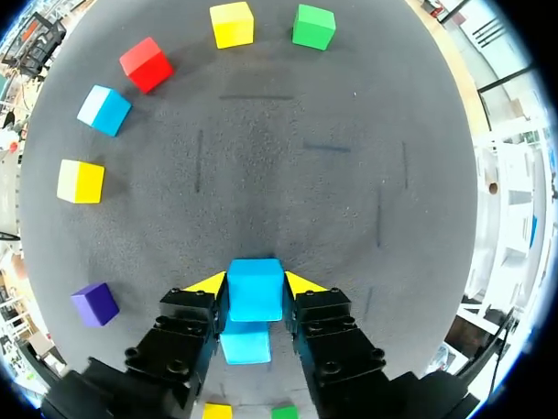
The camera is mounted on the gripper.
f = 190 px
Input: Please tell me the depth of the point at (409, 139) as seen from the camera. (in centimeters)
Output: Depth: 13.3 cm.
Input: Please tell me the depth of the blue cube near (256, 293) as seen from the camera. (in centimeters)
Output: Depth: 9.3 cm.
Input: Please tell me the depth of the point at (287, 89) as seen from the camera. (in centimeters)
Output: Depth: 11.9 cm.
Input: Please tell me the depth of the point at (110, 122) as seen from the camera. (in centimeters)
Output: Depth: 9.2 cm.
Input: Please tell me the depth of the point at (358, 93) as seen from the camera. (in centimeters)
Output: Depth: 12.6 cm.
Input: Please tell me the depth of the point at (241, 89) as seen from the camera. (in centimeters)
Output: Depth: 11.5 cm.
